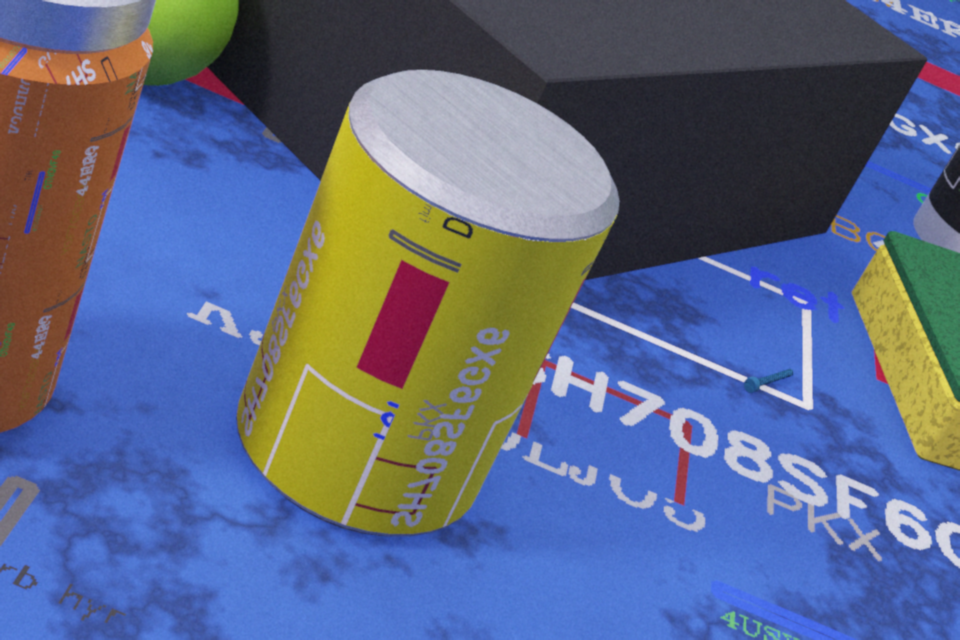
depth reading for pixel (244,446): 43.5 cm.
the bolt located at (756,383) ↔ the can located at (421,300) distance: 21.6 cm.
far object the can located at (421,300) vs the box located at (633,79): The box.
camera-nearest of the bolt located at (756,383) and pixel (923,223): The bolt located at (756,383).
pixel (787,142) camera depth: 62.4 cm.
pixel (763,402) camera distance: 56.8 cm.
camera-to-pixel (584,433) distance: 51.1 cm.
